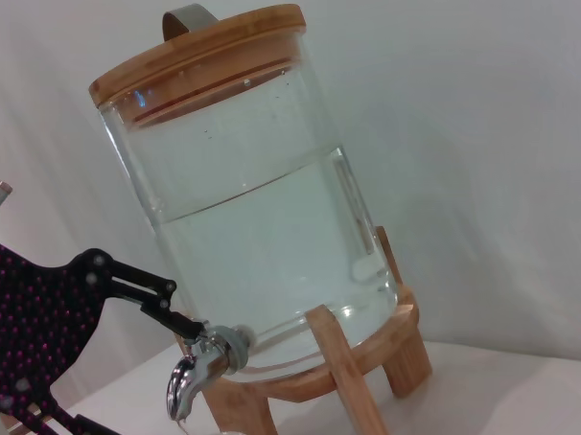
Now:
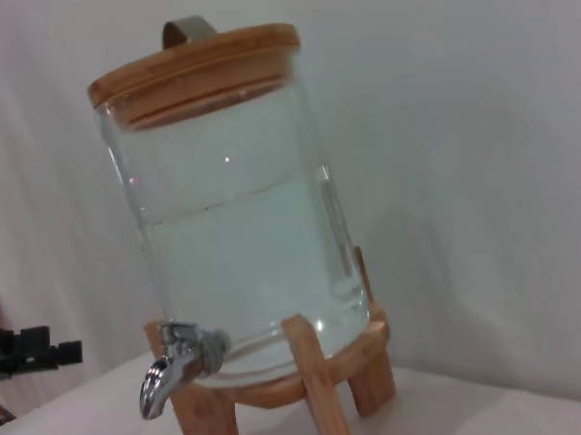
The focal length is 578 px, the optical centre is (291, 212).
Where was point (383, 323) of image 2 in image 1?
[411, 305]
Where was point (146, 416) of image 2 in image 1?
[174, 417]
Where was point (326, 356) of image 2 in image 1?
[353, 346]
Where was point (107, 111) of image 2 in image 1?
[112, 110]
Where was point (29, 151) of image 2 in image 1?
[46, 152]
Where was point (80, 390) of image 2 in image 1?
[115, 385]
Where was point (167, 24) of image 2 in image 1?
[165, 15]
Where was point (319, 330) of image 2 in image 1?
[346, 316]
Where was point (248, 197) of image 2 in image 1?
[262, 188]
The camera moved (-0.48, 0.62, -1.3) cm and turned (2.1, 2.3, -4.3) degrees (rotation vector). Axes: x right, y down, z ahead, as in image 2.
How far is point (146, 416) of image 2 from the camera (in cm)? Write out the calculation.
Match in image 1: (174, 417)
Lens distortion: small
Without the rotation = (174, 417) rotated by (-2.1, -2.3, 4.3) degrees = (132, 433)
Disparity in y = 433 − 416 = 17 px
Pixels from centre = 433 − 212 = 221 px
Depth = (focal length × move down − pixels from centre × move ahead) ÷ disparity = (578 × 0.62 − 221 × (-1.3)) ÷ 17 = (358.36 − (-287.3)) ÷ 17 = 645.66 ÷ 17 = 38.0 cm
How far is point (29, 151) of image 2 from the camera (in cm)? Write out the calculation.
Match in image 1: (46, 152)
Lens distortion: small
Without the rotation = (46, 152) rotated by (-2.1, -2.3, 4.3) degrees = (24, 153)
Disparity in x = 24 − 29 = -5 px, too small to triangulate
Estimated depth ≈ 118.8 cm
